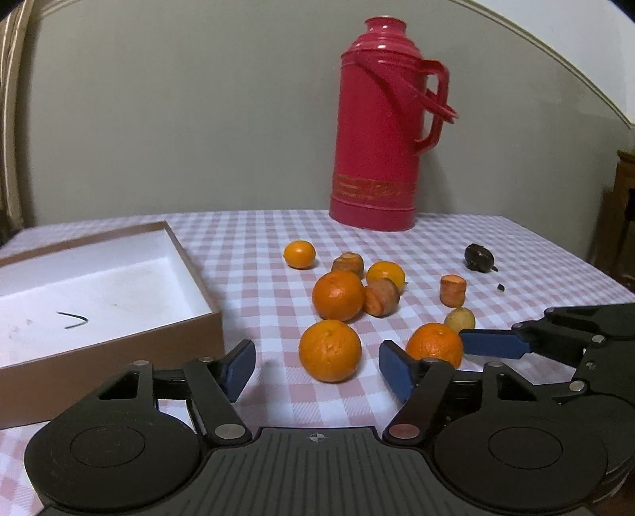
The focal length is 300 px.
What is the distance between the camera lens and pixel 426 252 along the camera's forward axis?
1.274ft

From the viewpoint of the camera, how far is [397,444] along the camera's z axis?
0.057 metres

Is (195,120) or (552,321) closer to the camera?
(552,321)

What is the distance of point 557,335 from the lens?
4.76 inches

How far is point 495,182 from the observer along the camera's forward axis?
628 mm

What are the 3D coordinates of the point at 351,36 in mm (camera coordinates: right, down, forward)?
(66, -460, 438)

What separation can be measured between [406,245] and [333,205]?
5.80 inches

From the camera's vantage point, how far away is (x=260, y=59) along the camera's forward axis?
434 millimetres

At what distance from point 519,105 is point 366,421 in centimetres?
82.1

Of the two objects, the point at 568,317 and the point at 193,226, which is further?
the point at 193,226

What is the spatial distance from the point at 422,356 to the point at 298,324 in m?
0.102

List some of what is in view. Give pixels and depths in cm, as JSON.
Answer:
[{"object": "orange", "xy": [330, 344], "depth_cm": 16.6}]

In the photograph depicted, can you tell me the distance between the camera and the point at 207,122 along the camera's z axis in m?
0.470

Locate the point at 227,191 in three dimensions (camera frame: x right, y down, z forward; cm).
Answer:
(-17.2, -15.7, 53.5)

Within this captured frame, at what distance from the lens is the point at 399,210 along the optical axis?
450 mm

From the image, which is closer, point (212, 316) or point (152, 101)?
point (212, 316)

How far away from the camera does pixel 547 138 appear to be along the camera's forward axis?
597 millimetres

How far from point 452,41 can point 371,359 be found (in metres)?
0.688
